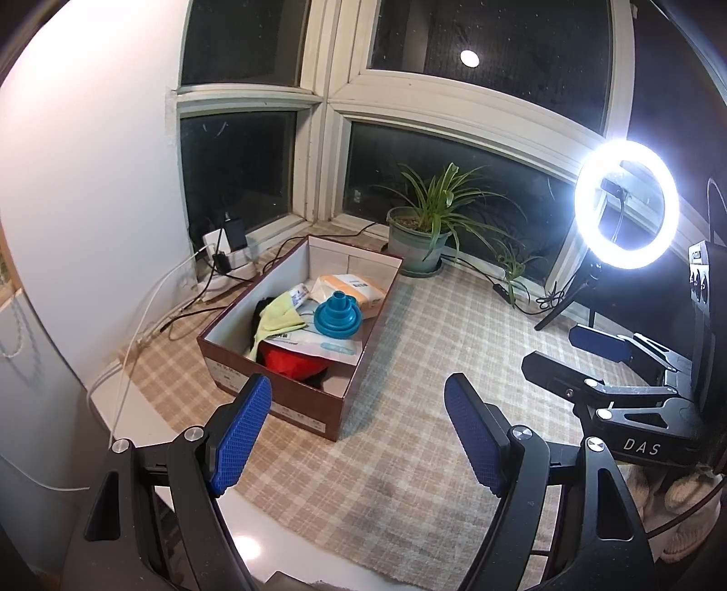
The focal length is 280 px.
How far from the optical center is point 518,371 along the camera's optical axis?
428 millimetres

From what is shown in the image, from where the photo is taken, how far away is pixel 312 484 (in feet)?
0.862

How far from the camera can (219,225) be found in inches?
19.63

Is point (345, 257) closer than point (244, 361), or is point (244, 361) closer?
point (244, 361)

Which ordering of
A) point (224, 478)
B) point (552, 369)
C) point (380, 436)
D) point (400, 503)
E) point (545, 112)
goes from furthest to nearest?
point (545, 112), point (380, 436), point (400, 503), point (552, 369), point (224, 478)

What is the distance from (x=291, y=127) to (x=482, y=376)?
0.708 metres

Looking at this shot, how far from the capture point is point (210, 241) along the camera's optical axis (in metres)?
0.476

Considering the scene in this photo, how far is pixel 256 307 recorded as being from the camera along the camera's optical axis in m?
0.399

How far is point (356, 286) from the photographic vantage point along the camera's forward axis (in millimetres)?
426

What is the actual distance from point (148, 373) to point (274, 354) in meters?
0.226

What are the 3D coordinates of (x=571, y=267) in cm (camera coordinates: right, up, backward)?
(51.3, 8.4, -52.9)

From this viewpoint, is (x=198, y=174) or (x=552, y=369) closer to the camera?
(x=552, y=369)

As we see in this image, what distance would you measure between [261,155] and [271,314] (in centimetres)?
42.9

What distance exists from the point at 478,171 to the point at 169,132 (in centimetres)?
63.9

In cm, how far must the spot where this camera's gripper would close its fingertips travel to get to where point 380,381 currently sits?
27.3

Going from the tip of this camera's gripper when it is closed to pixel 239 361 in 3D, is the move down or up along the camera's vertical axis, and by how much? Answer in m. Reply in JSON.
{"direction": "down", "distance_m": 0.028}

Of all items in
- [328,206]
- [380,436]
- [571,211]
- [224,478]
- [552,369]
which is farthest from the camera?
[328,206]

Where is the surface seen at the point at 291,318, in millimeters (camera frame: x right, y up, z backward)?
(-88, -20, -354)

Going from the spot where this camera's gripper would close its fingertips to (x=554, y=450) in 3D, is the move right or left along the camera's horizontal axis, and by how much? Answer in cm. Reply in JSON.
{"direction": "right", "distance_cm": 6.4}

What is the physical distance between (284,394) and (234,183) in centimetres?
47.3

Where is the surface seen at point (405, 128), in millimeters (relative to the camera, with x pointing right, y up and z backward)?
(114, 429, -587)

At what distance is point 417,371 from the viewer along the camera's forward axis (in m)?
0.413

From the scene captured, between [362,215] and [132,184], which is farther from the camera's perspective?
[362,215]

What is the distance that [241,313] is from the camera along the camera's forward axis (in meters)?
0.363

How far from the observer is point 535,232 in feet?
1.912

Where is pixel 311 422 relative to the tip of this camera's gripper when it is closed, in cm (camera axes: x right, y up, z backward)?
(-5.4, -10.2, -16.6)

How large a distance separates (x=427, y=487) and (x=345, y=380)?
0.185 meters
